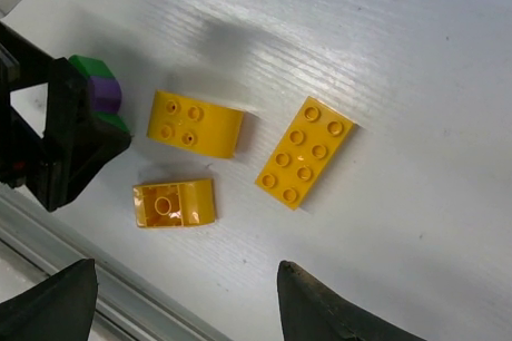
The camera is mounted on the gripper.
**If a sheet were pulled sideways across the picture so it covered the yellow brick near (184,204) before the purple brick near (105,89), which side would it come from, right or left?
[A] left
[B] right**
[B] right

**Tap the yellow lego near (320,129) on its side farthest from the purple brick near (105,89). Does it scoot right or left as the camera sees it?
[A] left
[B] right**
[A] left

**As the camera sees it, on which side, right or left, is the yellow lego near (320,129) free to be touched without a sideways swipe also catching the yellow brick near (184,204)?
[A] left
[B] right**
[B] right

